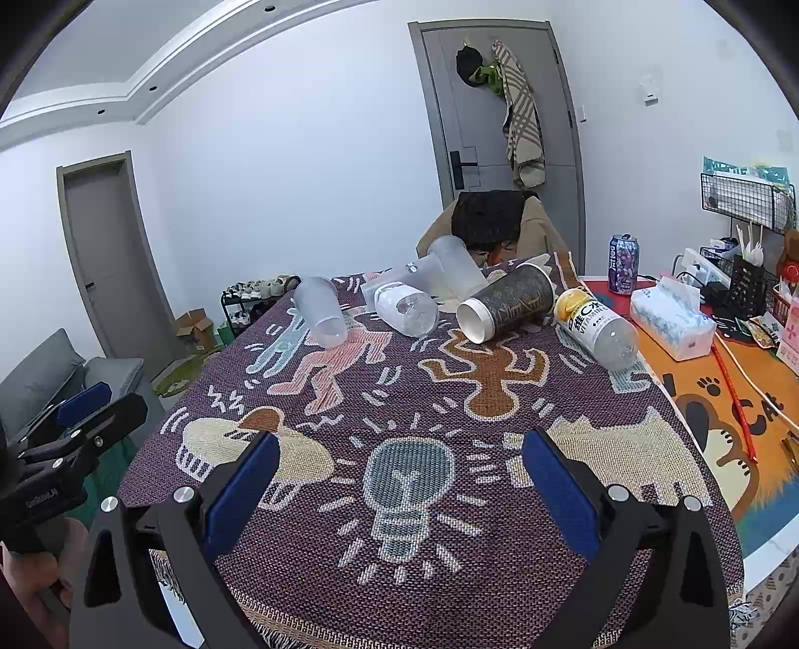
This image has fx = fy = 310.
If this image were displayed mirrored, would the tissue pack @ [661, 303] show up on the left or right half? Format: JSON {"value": "left"}
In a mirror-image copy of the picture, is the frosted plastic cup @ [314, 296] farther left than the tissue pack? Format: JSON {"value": "no"}
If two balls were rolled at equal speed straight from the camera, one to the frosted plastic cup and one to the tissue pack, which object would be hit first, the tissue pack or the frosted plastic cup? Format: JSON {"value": "the tissue pack"}
